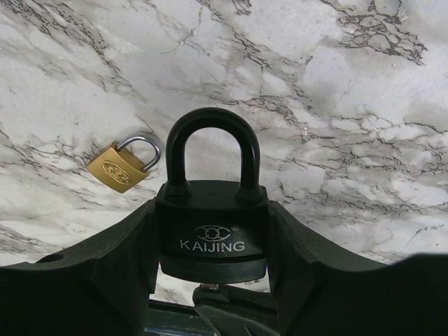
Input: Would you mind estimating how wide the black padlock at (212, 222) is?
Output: Somewhere near 5.3 cm.
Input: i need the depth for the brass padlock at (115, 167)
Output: That's 20.9 cm.
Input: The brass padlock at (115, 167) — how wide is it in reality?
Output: Around 3.6 cm across.
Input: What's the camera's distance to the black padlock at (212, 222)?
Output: I'd estimate 12.4 cm.
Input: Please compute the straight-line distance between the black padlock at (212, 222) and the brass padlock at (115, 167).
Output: Straight line: 11.8 cm.
